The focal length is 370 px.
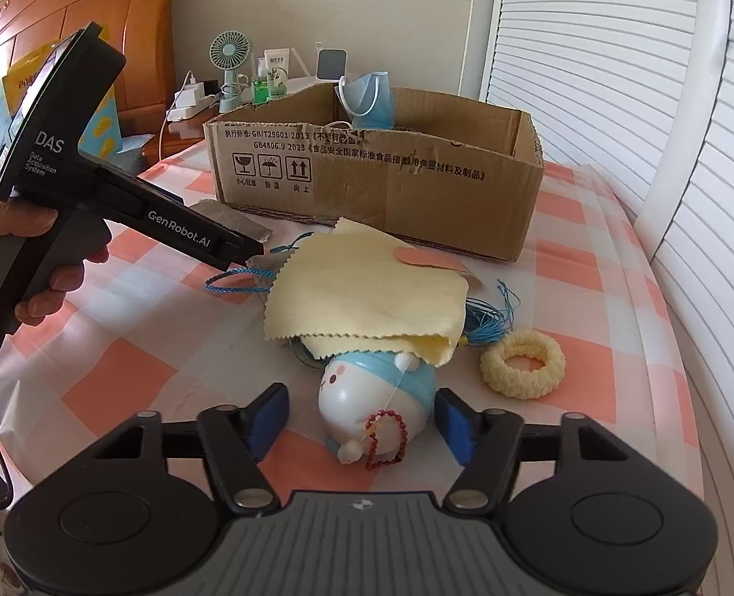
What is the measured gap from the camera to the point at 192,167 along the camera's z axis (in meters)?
0.357

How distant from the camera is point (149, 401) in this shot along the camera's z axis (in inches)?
5.87

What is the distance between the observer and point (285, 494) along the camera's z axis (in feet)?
0.409

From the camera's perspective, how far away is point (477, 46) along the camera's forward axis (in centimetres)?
80.9

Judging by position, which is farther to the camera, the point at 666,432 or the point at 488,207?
the point at 488,207

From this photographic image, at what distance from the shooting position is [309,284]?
0.537ft

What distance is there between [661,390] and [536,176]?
0.500 feet

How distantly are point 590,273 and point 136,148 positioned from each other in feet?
2.825

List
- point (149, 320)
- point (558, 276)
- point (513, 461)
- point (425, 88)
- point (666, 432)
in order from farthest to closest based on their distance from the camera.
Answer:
point (425, 88)
point (558, 276)
point (149, 320)
point (666, 432)
point (513, 461)

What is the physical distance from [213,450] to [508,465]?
0.221 feet

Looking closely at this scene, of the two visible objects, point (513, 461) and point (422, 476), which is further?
point (422, 476)

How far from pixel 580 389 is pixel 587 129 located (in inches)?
19.85

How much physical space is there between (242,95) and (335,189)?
2.407ft

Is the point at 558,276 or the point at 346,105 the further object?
the point at 346,105

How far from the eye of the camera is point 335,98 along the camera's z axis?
0.424 metres

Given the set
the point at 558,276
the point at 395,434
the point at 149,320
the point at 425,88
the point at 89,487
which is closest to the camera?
the point at 89,487

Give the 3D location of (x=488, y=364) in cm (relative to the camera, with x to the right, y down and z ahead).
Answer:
(5.9, 3.2, 16.8)

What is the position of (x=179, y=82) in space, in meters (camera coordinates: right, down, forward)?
(-0.541, -0.630, 0.823)

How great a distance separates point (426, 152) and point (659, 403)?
0.208m

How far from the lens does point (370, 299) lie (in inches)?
6.01

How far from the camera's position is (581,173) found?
16.11 inches

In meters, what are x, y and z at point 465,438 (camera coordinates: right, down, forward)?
(0.030, 0.043, 0.103)

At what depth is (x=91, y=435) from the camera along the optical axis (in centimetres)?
12.9
